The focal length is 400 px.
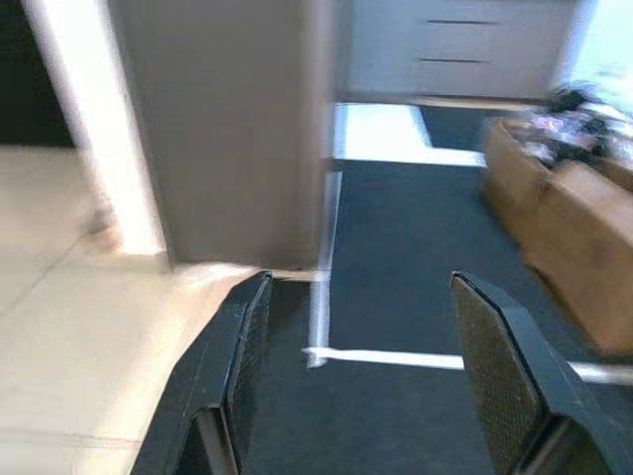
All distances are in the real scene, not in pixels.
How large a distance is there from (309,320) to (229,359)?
1082 mm

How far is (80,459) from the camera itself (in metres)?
0.83

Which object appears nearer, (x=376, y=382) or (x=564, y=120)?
(x=376, y=382)

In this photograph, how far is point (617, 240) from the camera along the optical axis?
959 millimetres

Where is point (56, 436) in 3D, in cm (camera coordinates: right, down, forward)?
(-55.9, 43.3, 86.5)

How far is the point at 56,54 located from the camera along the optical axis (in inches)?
37.29

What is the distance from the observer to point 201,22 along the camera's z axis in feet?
2.96

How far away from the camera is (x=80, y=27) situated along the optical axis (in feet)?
2.99

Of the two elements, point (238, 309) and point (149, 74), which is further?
point (149, 74)

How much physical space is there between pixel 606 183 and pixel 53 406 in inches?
58.00

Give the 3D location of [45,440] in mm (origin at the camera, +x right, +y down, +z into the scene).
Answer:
(-578, 438, 860)

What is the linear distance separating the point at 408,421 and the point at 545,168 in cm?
88.5

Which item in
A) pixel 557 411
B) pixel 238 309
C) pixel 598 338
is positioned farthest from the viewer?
pixel 598 338

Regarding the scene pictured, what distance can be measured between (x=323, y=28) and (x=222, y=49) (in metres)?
0.24

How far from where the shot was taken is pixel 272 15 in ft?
2.91

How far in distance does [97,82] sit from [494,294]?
1126 millimetres

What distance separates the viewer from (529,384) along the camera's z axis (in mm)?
70

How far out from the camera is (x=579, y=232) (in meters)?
1.09

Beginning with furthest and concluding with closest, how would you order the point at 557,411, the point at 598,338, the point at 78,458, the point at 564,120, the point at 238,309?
the point at 564,120 > the point at 598,338 > the point at 78,458 > the point at 238,309 > the point at 557,411

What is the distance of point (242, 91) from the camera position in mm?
975

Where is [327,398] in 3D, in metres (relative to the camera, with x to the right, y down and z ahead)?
(0.026, 0.380, 0.937)

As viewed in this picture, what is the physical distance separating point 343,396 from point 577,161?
0.95m
